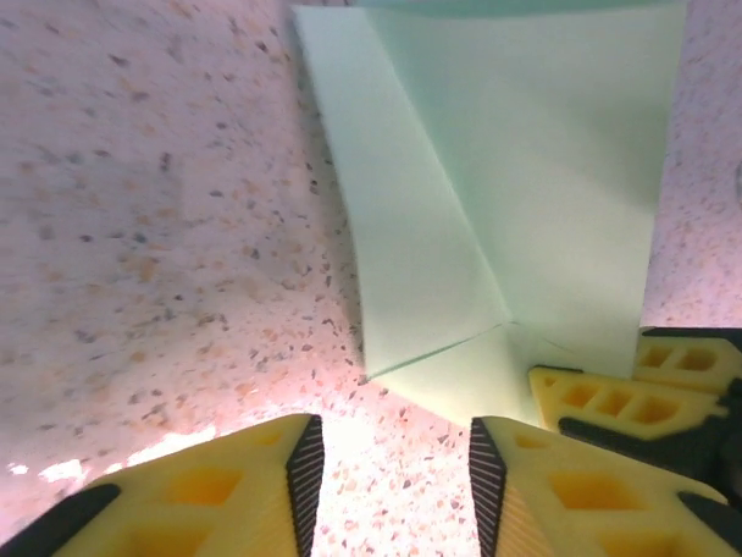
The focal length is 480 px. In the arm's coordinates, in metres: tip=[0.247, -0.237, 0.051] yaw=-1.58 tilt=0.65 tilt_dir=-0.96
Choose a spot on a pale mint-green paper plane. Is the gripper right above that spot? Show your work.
Pale mint-green paper plane: pixel (457, 117)
Where the gripper would land: (314, 373)
Offset right in the picture ≈ 0.039 m
Offset up in the picture ≈ 0.070 m
Picture right, in the arm's axes = (cos(yaw), sin(yaw)) = (cos(-1.58), sin(-1.58)) = (-0.009, -1.000)
Picture up, in the arm's axes = (-sin(yaw), cos(yaw)) = (1.000, -0.009)
Move = offset right · picture right + offset up · picture up = 0.039 · (-0.009, -1.000) + 0.070 · (1.000, -0.009) = (0.070, -0.040) m
Goal = tip + move = (0.247, -0.237) + (0.070, -0.040) = (0.317, -0.277) m
Length of the move = √(0.070² + (-0.040)²) = 0.081 m
Lined up (within 0.02 m)? 0.081 ≥ 0.02, so no
